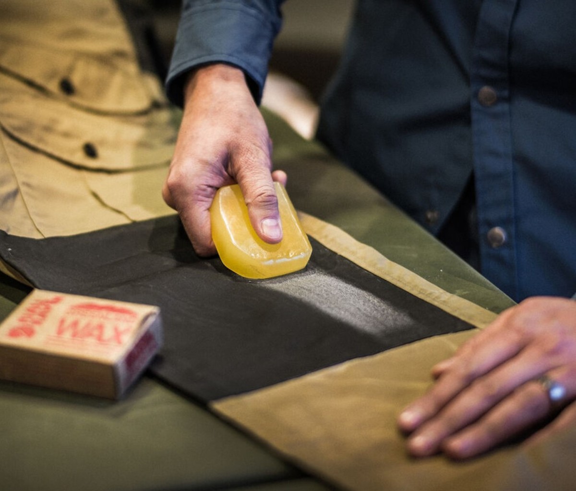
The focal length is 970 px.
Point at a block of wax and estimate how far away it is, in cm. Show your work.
Location: (249, 244)
Opposite edges: (210, 209), (305, 265)
Apparent size = sqrt((305 - 210)^2 + (265 - 209)^2) = 110 px
Physical size: about 6.8 cm
Distance = focal length * physical size / apparent size = 970 * 6.8 / 110 = 60.0 cm
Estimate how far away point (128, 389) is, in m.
0.510
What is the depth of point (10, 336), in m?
0.500
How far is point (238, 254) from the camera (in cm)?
59.0
